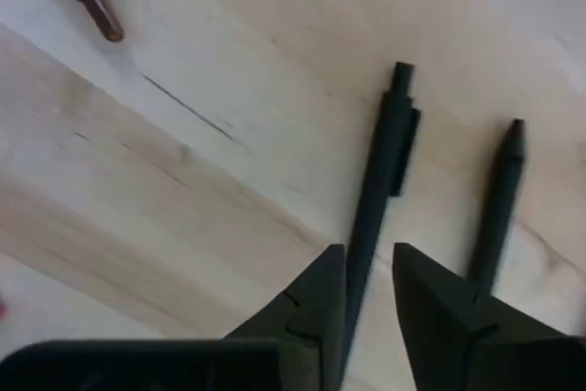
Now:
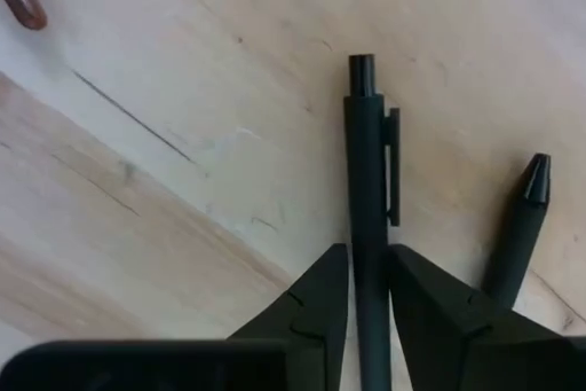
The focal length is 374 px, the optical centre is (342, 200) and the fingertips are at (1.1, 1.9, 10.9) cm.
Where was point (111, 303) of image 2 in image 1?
[170, 267]
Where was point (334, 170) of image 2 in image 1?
[351, 142]
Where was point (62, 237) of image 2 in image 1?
[129, 211]
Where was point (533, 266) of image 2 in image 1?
[519, 215]
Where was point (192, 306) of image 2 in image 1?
[237, 266]
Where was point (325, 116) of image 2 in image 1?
[344, 98]
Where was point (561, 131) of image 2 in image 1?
[532, 100]
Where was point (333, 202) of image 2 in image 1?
[351, 169]
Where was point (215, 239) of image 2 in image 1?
[255, 206]
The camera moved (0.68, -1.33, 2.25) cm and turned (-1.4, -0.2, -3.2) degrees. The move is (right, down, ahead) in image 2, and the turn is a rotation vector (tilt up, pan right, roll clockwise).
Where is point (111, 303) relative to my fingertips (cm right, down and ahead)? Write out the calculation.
In image 1: (170, 267)
Lens distortion: small
With the camera's turn undone = (170, 267) rotated by (1.4, 0.2, 3.2) degrees = (169, 248)
Disparity in x = 169 - 111 = 58 px
Pixels from centre = 169 - 342 = -173 px
Depth = (focal length · move right - pixels from centre · move ahead) / disparity = (374 · 0.68 - (-173) · 2.25) / 58 = (254.32 - (-389.25)) / 58 = 643.57 / 58 = 11.1 cm
Right of the camera = (x - centre x) · depth / focal length = (111 - 342) · 11.1 / 374 = -6.9 cm
Down from the camera = (y - centre y) · depth / focal length = (303 - 200) · 11.1 / 374 = 3.1 cm
Offset = (right, down, depth) - fingertips = (-6.9, 3.1, 11.1) - (1.1, 1.9, 10.9) = (-8.0, 1.2, 0.2) cm
Between the fingers? no
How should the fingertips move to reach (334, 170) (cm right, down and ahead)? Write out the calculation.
In image 1: (351, 142)
Lens distortion: small
With the camera's turn undone = (351, 142) rotated by (1.4, 0.2, 3.2) degrees = (356, 133)
Disparity in y = 133 - 170 = -37 px
Pixels from centre = 133 - 200 = -67 px
Depth = (focal length · move down - pixels from centre · move ahead) / disparity = (374 · (-1.33) - (-67) · 2.25) / (-37) = (-497.42 - (-150.75)) / (-37) = -346.67 / (-37) = 9.4 cm
Right of the camera = (x - centre x) · depth / focal length = (334 - 342) · 9.4 / 374 = -0.2 cm
Down from the camera = (y - centre y) · depth / focal length = (170 - 200) · 9.4 / 374 = -0.8 cm
Offset = (right, down, depth) - fingertips = (-0.2, -0.8, 9.4) - (1.1, 1.9, 10.9) = (-1.3, -2.7, -1.5) cm
Between the fingers? no
